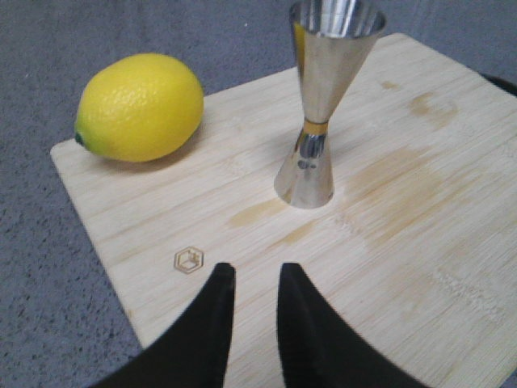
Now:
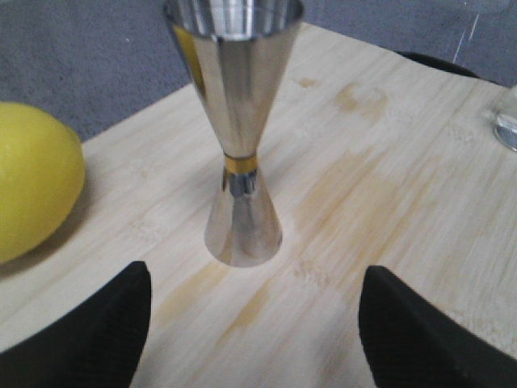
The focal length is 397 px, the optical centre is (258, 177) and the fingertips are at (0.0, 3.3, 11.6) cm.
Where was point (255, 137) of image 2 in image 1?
[329, 110]
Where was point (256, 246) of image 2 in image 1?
[311, 194]
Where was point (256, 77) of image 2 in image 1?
[340, 65]
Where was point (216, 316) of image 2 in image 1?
[271, 232]
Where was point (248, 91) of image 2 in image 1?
[332, 74]
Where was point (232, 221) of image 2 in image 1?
[297, 172]
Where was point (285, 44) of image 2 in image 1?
[367, 45]
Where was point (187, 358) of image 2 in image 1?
[245, 250]
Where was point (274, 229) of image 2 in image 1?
[328, 187]
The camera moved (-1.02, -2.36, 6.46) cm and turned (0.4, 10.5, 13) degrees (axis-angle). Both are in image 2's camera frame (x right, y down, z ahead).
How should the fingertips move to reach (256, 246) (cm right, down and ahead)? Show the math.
Same point in image 1: (311, 194)
Lens distortion: small
Corrected for the turn = (311, 194) rotated by (-0.4, -10.5, -13) degrees = (241, 193)
Shift in y = 193 − 246 = -53 px
Pixels from centre = 193 − 177 = 16 px
Depth = (focal length × move down − pixels from centre × move ahead) ÷ shift = (397 × (-2.36) − 16 × 6.46) ÷ (-53) = (-936.92 − 103.36) ÷ (-53) = -1040.28 ÷ (-53) = 19.6 cm
Right of the camera = (x − centre x) × depth ÷ focal length = (256 − 258) × 19.6 ÷ 397 = -0.1 cm
Down from the camera = (y − centre y) × depth ÷ focal length = (246 − 177) × 19.6 ÷ 397 = 3.4 cm
Offset = (right, down, depth) − fingertips = (-0.1, 3.4, 19.6) − (0.0, 3.3, 11.6) = (-0.1, 0.1, 8.0) cm
Between the fingers? no
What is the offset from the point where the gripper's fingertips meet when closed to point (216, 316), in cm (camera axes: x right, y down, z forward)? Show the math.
Same point in image 1: (271, 232)
Lens distortion: small
Corrected for the turn = (271, 232) rotated by (-0.4, -10.5, -13) degrees = (211, 239)
Shift in y = 239 − 316 = -77 px
Pixels from centre = 239 − 177 = 62 px
Depth = (focal length × move down − pixels from centre × move ahead) ÷ shift = (397 × (-2.36) − 62 × 6.46) ÷ (-77) = (-936.92 − 400.52) ÷ (-77) = -1337.44 ÷ (-77) = 17.4 cm
Right of the camera = (x − centre x) × depth ÷ focal length = (216 − 258) × 17.4 ÷ 397 = -1.8 cm
Down from the camera = (y − centre y) × depth ÷ focal length = (316 − 177) × 17.4 ÷ 397 = 6.1 cm
Offset = (right, down, depth) − fingertips = (-1.8, 6.1, 17.4) − (0.0, 3.3, 11.6) = (-1.8, 2.8, 5.8) cm
Between the fingers? no
